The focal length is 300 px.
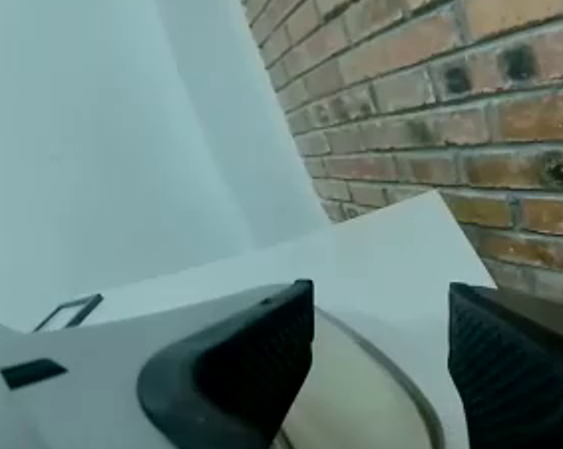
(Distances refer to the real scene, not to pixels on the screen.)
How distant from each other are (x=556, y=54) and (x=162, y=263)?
90.5 centimetres

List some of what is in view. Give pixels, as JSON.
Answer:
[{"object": "raised lid", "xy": [373, 428]}]

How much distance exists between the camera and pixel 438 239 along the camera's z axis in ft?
0.973

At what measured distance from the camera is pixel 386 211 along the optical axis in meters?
0.410

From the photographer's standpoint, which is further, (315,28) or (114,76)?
(114,76)

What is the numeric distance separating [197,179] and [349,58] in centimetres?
52.6

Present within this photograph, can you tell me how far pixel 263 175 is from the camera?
754mm

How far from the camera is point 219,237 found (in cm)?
83.1

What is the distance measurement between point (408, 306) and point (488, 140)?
0.206m

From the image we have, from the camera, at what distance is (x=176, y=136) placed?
77.2 centimetres

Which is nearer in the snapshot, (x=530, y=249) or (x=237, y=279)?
(x=530, y=249)

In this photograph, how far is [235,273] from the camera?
0.468 m

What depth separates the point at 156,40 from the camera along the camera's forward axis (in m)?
0.698

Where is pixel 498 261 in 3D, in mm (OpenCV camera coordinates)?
(295, 69, 359)

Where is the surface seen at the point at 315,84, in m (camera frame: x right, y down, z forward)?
(0.055, -0.263, 0.528)

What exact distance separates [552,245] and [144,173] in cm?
85.0

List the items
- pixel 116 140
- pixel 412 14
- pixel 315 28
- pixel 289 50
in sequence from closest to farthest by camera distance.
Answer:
pixel 412 14 < pixel 315 28 < pixel 289 50 < pixel 116 140

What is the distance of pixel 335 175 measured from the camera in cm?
64.2
